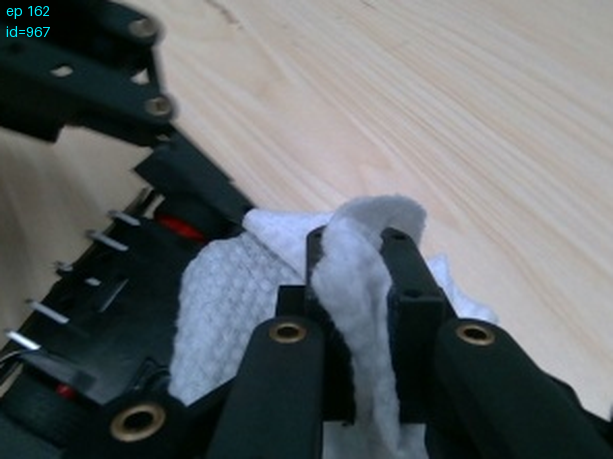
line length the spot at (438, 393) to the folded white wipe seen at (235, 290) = 42 millimeters
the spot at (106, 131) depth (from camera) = 120 millimeters
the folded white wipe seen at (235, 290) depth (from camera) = 89 millimeters
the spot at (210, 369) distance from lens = 80 millimeters
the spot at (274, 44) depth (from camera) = 249 millimeters
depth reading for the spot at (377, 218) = 88 millimeters
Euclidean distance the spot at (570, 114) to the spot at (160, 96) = 200 millimeters
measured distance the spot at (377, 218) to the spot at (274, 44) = 193 millimeters
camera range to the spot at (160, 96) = 121 millimeters
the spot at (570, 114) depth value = 222 millimeters
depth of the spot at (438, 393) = 70 millimeters
